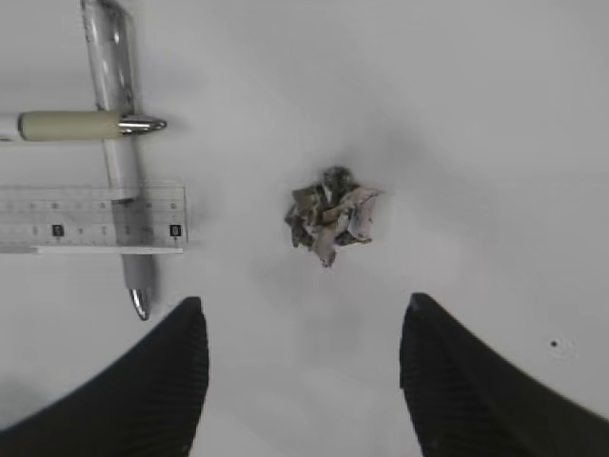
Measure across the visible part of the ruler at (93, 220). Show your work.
True size ≈ 2.8 cm
Edge pixels: (93, 187), (93, 252)
Apparent size = 252 - 187 = 65 px
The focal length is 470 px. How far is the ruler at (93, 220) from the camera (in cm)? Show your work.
Distance = focal length · true size / apparent size = 470 · 2.8 / 65 = 20.2 cm
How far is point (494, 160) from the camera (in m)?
0.193
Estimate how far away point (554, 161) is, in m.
0.191
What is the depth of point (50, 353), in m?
0.222
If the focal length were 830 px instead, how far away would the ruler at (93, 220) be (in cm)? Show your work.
Distance = focal length · true size / apparent size = 830 · 2.8 / 65 = 35.8 cm
